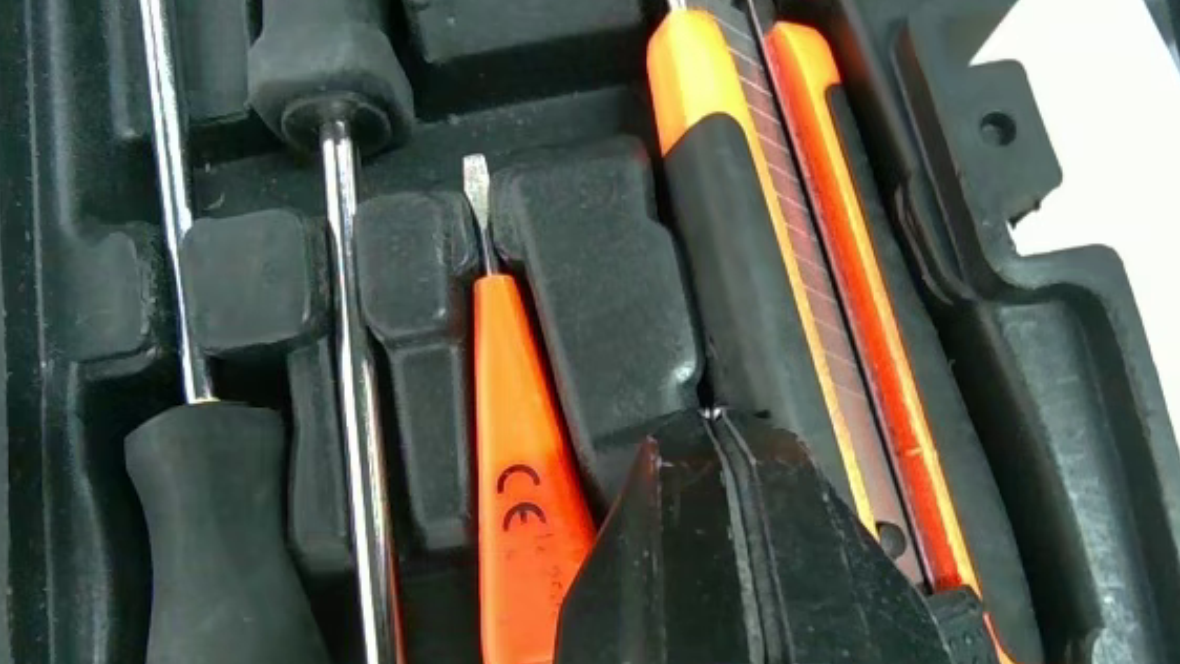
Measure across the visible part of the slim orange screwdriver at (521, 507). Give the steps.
Physical size ≈ 1.3 cm
Edges: (478, 510), (585, 505)
Size in pixels = √((585 - 478)² + (510 - 505)²) = 107 px
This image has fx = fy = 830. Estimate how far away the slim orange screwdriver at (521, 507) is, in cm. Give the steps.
Distance = focal length · physical size / size in pixels = 830 · 1.3 / 107 = 10.1 cm
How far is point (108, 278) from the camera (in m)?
0.109
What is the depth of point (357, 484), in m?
0.105
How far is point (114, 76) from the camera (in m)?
0.123
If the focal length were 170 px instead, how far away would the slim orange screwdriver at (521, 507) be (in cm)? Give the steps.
Distance = focal length · physical size / size in pixels = 170 · 1.3 / 107 = 2.1 cm
